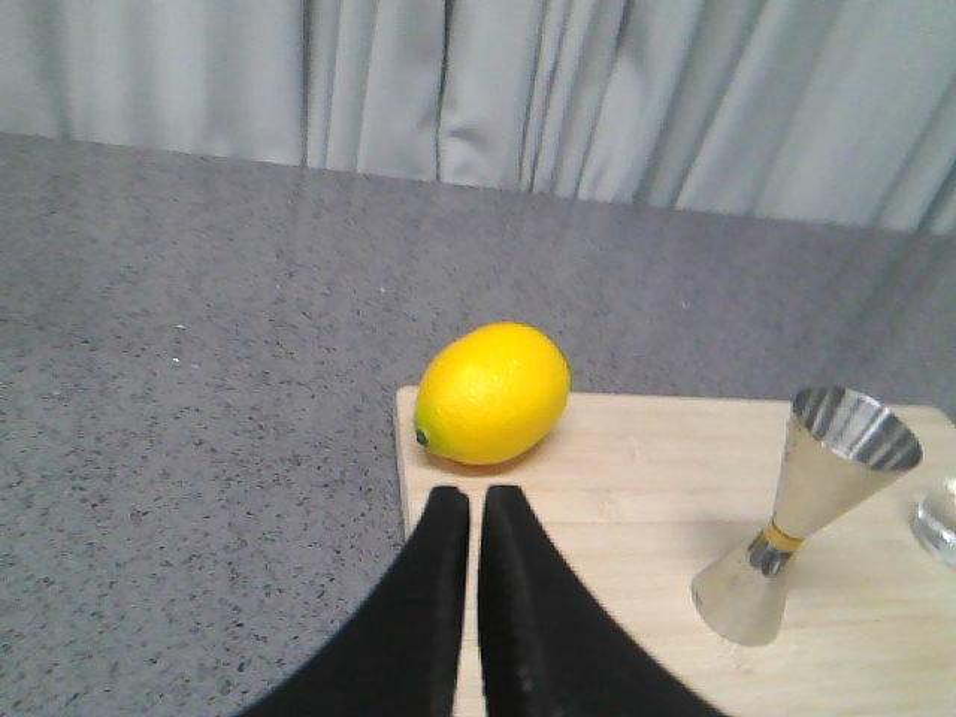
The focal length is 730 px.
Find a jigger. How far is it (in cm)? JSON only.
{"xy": [847, 448], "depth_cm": 28.9}
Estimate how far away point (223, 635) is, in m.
0.301
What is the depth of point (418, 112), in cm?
65.8
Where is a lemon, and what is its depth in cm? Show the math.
Location: (493, 395)
Edges: (418, 393), (568, 393)
Size in pixels = 568 - 418 = 150 px
Actual size ≈ 7.5 cm
Distance from the camera = focal length · actual size / size in pixels = 730 · 7.5 / 150 = 36.5 cm
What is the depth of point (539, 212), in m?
0.691
